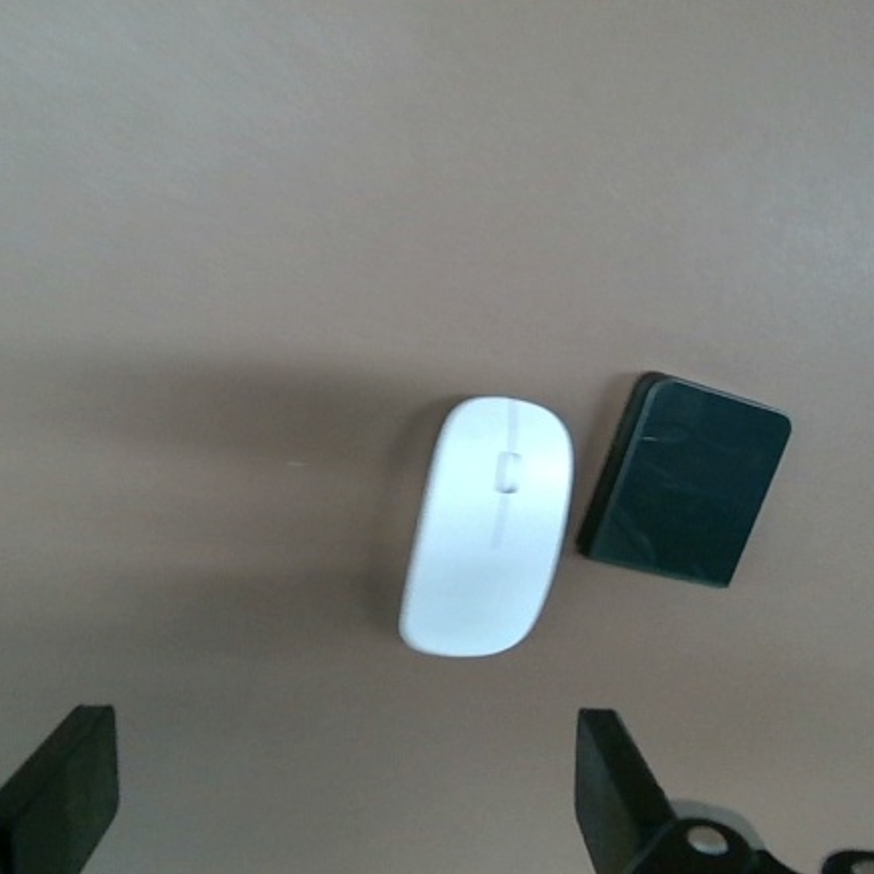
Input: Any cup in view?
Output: no
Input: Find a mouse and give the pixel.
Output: 486,524
